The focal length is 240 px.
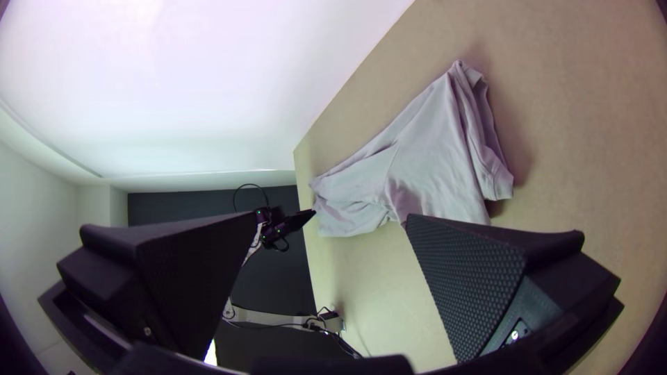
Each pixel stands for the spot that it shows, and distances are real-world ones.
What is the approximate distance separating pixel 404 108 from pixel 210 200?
5.865ft

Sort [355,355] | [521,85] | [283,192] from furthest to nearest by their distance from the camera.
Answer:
[283,192] → [355,355] → [521,85]

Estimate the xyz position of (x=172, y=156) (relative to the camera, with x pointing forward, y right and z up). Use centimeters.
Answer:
(91.2, -72.6, 0.8)

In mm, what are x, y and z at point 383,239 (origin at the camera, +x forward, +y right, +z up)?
(445, 102, -159)

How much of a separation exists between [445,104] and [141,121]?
81.5cm

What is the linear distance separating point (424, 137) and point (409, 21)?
0.665 feet

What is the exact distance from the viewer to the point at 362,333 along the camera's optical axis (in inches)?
20.53

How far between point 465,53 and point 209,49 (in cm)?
45.4

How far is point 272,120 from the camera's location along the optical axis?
761mm

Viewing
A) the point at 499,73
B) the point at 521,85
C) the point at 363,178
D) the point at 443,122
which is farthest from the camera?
the point at 363,178

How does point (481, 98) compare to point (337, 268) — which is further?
point (337, 268)

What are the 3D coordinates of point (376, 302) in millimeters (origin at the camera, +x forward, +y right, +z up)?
(462, 101, -326)

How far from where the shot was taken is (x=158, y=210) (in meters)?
1.529

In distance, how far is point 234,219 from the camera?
8.6 cm

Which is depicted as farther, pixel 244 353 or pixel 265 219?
pixel 244 353

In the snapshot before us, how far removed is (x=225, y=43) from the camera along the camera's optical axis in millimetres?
398

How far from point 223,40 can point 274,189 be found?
1.680 metres

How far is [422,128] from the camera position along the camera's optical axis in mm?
311

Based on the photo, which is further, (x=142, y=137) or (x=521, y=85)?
(x=142, y=137)

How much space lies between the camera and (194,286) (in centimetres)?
5.7

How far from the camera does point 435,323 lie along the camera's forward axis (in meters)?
0.296

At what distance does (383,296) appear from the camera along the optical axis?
17.43 inches

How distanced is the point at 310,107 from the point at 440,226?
670 millimetres
